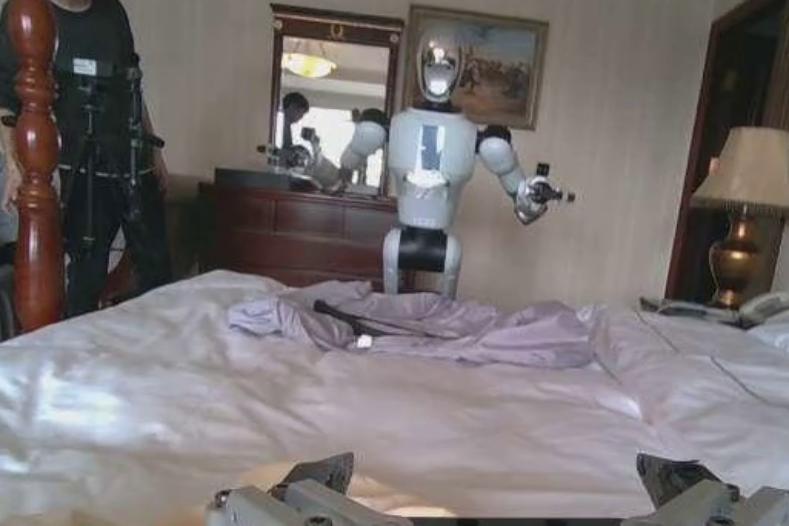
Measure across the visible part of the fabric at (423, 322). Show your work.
True size: about 69.5 cm
Edges: (235, 306), (587, 337)
Size in the image = sqrt((587 - 235)^2 + (337 - 306)^2) = 353 px
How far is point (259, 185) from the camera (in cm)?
316.0
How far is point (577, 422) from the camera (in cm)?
86.4
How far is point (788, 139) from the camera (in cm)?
232.7
